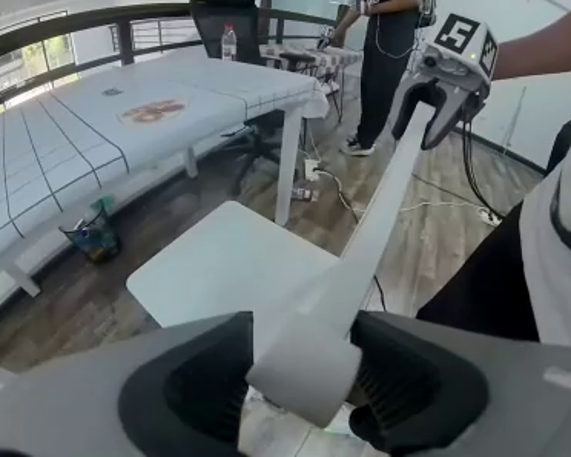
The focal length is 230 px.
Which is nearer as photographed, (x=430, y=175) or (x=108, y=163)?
(x=108, y=163)

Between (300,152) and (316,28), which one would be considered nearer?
(300,152)

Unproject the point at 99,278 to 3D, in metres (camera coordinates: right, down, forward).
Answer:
(-0.879, 0.255, 0.940)

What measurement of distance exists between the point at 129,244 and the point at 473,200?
8.030 feet

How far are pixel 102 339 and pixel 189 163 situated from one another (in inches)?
41.88

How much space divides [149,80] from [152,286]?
0.617 m

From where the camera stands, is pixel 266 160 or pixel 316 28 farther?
pixel 316 28

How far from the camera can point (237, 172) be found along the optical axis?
5.092ft

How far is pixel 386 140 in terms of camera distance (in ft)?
6.984

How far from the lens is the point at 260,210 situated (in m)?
1.334

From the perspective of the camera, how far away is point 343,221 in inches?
52.21

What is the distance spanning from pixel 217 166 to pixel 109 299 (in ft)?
3.525

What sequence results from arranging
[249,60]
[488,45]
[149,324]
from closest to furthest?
[488,45] → [149,324] → [249,60]

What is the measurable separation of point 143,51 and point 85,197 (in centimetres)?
112.5

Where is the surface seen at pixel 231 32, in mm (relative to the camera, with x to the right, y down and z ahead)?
(-255, -862, 810)

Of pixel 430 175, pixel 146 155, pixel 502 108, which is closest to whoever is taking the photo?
pixel 146 155

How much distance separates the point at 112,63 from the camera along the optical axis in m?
0.803

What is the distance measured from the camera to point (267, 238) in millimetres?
663

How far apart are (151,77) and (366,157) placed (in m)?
1.687

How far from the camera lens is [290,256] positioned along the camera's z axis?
0.625 metres

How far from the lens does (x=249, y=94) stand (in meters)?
0.523

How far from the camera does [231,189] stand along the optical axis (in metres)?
1.426

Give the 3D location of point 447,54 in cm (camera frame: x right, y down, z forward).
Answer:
(22.0, -23.2, 22.0)
